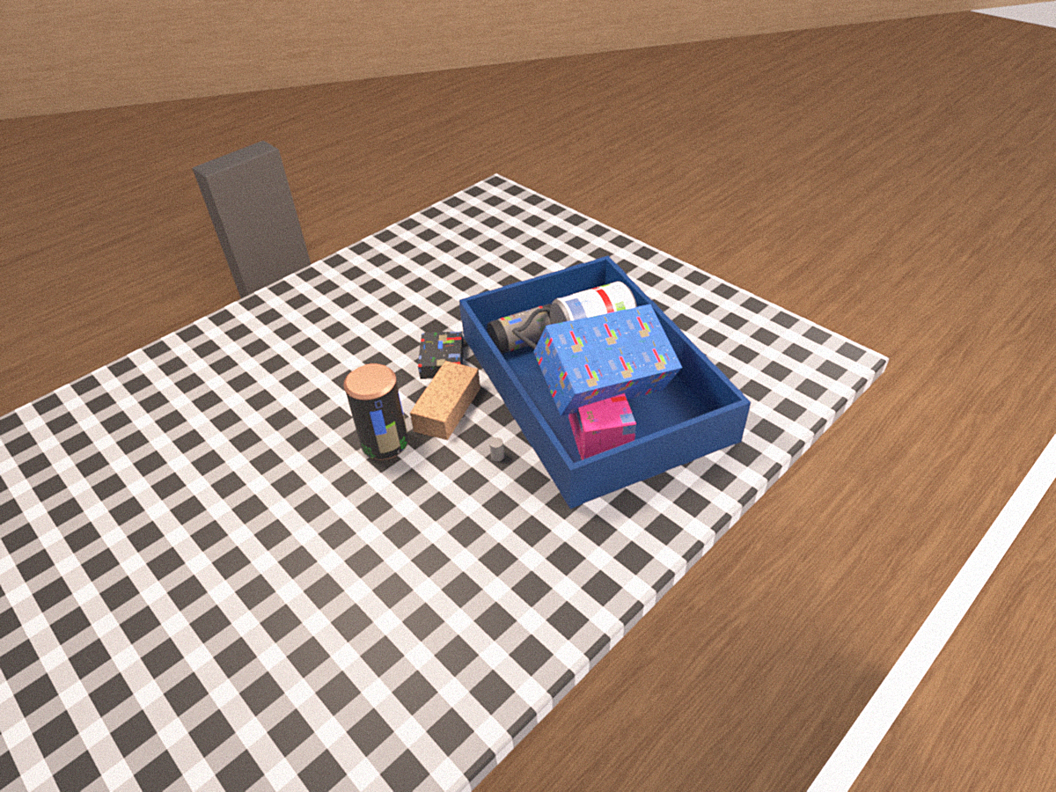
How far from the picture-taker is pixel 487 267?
133.1 centimetres

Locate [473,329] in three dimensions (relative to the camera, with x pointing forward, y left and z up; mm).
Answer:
(1118, 82, 100)

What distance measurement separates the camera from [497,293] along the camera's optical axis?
1.155 meters

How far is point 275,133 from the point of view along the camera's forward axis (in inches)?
135.88

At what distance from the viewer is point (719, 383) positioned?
1001mm

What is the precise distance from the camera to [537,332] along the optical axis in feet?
3.732

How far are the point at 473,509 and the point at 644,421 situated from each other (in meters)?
0.274

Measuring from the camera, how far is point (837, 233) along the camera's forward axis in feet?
8.780

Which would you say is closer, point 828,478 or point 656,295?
point 656,295

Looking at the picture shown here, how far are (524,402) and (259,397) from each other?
417 mm

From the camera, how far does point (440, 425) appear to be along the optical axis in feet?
3.327

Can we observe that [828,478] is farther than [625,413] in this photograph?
Yes

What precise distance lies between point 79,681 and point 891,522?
1662 mm

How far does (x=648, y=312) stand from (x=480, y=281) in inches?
15.81

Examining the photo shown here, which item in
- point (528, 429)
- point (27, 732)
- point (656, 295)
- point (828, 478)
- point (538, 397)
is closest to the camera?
point (27, 732)

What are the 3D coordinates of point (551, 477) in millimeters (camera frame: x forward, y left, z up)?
(975, -31, -107)

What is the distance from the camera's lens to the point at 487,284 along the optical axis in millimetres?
1295
